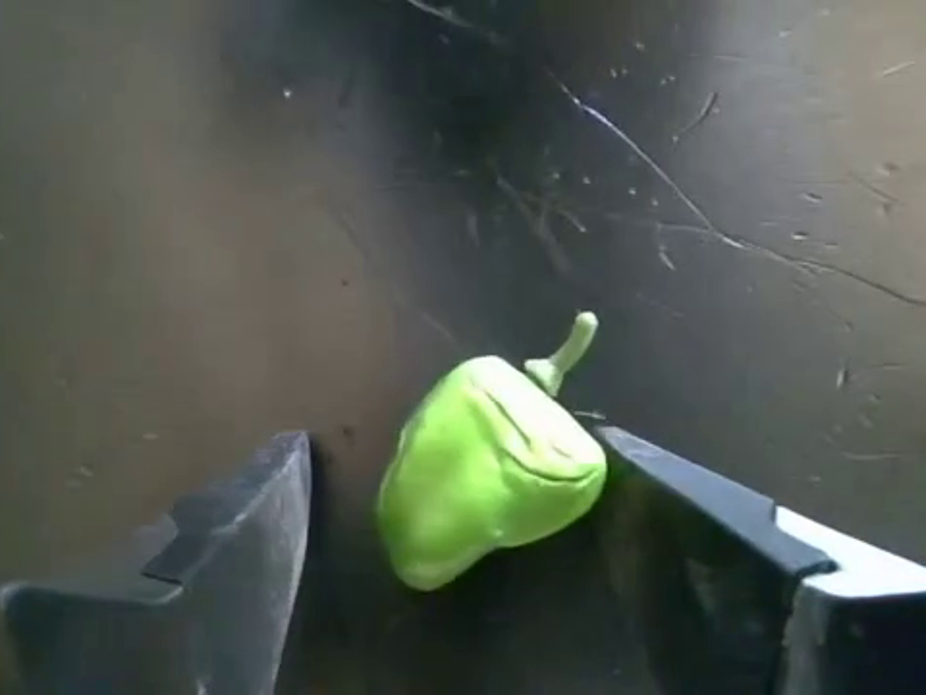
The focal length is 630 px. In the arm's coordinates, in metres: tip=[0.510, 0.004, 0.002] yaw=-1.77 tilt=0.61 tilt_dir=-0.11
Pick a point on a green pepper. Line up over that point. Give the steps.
Green pepper: at (487, 470)
Where the gripper would land: (460, 456)
Error right in the picture ≈ 0.003 m
Error up in the picture ≈ -0.004 m
Picture right, in the arm's axes = (cos(yaw), sin(yaw)) = (cos(-1.77), sin(-1.77)) = (-0.198, -0.980)
Picture up, in the arm's axes = (-sin(yaw), cos(yaw)) = (0.980, -0.198)
Move = error right × picture right + error up × picture up = 0.003 × (-0.198, -0.980) + (-0.004) × (0.980, -0.198) = (-0.005, -0.002) m
New position = tip + move = (0.510, 0.004) + (-0.005, -0.002) = (0.505, 0.002) m
Distance to move = √((-0.005)² + (-0.002)²) = 0.005 m
Lined up to begin with (within 0.02 m)? 0.005 < 0.02, so yes
